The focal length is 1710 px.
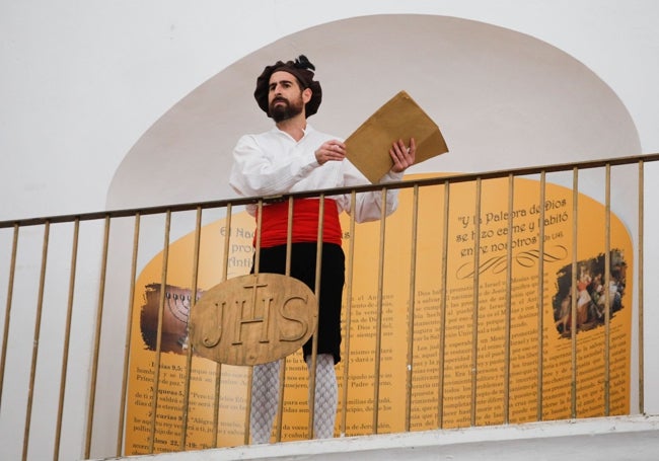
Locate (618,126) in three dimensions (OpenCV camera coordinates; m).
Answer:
(1.46, -0.53, 8.59)

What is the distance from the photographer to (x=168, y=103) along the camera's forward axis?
9117 mm

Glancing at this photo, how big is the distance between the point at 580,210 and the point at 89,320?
8.59 feet

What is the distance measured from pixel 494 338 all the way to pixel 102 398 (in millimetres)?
2088

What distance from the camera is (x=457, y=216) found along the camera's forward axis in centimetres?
921

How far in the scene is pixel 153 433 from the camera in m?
7.12

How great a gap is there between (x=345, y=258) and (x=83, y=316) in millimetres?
1538

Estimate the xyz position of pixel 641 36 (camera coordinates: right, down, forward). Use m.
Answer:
(1.57, -0.98, 8.60)

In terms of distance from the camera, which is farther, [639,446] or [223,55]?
[223,55]

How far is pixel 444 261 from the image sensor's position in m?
6.90

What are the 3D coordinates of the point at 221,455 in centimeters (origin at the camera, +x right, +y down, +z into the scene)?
(-44, 91, 691)

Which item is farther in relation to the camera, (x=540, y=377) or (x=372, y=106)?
(x=372, y=106)

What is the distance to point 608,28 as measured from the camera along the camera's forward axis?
8.66 meters

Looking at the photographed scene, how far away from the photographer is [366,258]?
9.37 meters

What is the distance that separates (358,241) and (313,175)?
1913 millimetres

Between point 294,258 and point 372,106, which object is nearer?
point 294,258

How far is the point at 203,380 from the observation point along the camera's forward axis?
9234 millimetres

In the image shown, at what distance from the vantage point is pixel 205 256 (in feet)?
31.0

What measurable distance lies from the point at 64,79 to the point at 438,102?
203 centimetres

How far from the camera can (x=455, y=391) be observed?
29.4ft

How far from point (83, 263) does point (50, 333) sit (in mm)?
408
